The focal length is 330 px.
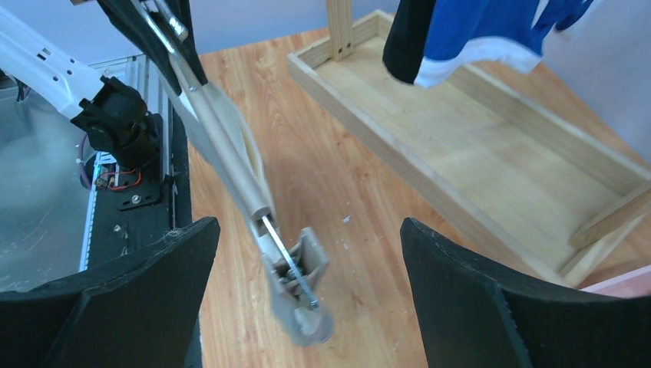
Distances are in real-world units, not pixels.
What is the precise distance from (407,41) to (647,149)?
1.687 ft

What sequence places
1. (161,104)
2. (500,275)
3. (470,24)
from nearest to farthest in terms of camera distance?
(500,275) → (470,24) → (161,104)

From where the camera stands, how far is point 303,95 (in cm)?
63.5

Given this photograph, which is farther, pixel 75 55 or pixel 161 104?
pixel 75 55

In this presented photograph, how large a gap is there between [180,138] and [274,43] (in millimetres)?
306

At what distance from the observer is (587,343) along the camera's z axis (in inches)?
1.96

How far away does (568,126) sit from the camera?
0.493 m

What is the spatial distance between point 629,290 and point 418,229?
392 mm

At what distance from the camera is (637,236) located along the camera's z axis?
44.6 centimetres

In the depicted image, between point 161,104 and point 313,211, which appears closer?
point 313,211

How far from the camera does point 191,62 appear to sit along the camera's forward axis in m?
0.220

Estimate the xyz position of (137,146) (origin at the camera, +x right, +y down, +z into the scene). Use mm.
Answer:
(-287, -55, 511)

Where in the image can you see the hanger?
[340,31]

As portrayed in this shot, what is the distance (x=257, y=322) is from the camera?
1.371ft

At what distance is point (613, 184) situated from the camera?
474 mm

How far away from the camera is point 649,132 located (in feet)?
1.637

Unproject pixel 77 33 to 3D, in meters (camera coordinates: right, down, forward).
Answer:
(-0.493, -0.300, 0.658)

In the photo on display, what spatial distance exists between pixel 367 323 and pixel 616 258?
34.2 cm
